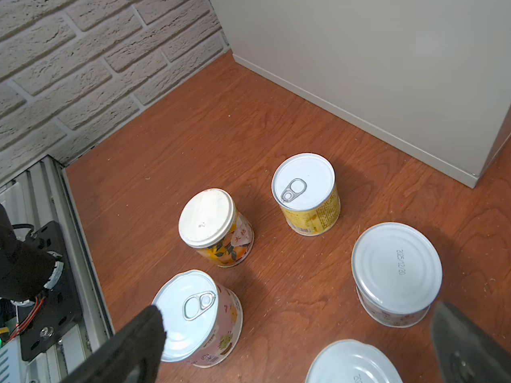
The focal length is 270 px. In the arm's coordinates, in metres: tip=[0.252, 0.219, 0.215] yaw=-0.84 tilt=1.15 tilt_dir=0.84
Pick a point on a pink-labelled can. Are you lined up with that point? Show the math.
Pink-labelled can: at (201, 309)
Spot straight below the gripper: (341, 359)
Offset right in the image: about -0.128 m
Offset up in the image: about 0.041 m
Image right, in the arm's axes = (cos(yaw), sin(yaw)) = (cos(-0.84), sin(-0.84)) = (0.667, -0.745)
Image up, in the arm's axes = (-sin(yaw), cos(yaw)) = (0.745, 0.667)
Move = offset right * image right + offset up * image up = -0.128 * (0.667, -0.745) + 0.041 * (0.745, 0.667) = (-0.055, 0.123) m
Target = tip + move = (0.252, 0.219) + (-0.055, 0.123) = (0.197, 0.342) m
Distance to move = sqrt((-0.055)^2 + 0.123^2) = 0.135 m
Lined up (within 0.02 m)? 0.135 >= 0.02, so no
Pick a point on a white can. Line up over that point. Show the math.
White can: at (394, 262)
Spot straight below the gripper: (341, 359)
Offset right in the image: about 0.055 m
Offset up in the image: about 0.065 m
Image right, in the arm's axes = (cos(yaw), sin(yaw)) = (cos(-0.84), sin(-0.84)) = (0.667, -0.745)
Image up, in the arm's axes = (-sin(yaw), cos(yaw)) = (0.745, 0.667)
Move = offset right * image right + offset up * image up = 0.055 * (0.667, -0.745) + 0.065 * (0.745, 0.667) = (0.085, 0.002) m
Target = tip + move = (0.252, 0.219) + (0.085, 0.002) = (0.337, 0.221) m
Distance to move = sqrt(0.085^2 + 0.002^2) = 0.085 m
Lined up to begin with (within 0.02 m)? 0.085 >= 0.02, so no
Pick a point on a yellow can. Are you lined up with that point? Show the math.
Yellow can: at (306, 195)
Spot straight below the gripper: (341, 359)
Offset right in the image: about -0.024 m
Offset up in the image: about 0.145 m
Image right, in the arm's axes = (cos(yaw), sin(yaw)) = (cos(-0.84), sin(-0.84)) = (0.667, -0.745)
Image up, in the arm's axes = (-sin(yaw), cos(yaw)) = (0.745, 0.667)
Move = offset right * image right + offset up * image up = -0.024 * (0.667, -0.745) + 0.145 * (0.745, 0.667) = (0.092, 0.115) m
Target = tip + move = (0.252, 0.219) + (0.092, 0.115) = (0.344, 0.334) m
Distance to move = sqrt(0.092^2 + 0.115^2) = 0.147 m
Lined up (within 0.02 m)? 0.147 >= 0.02, so no
